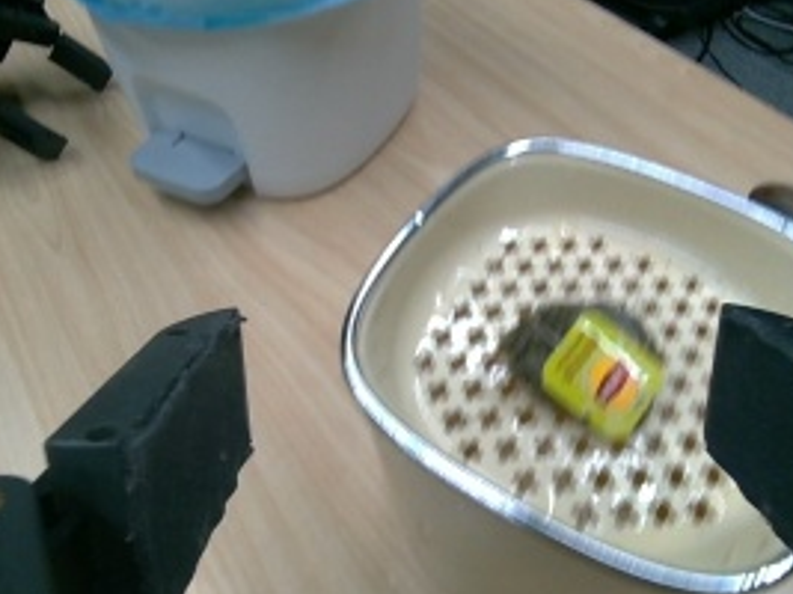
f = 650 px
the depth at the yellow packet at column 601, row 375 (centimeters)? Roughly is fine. About 19 cm
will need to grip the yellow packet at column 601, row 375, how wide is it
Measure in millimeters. About 32 mm
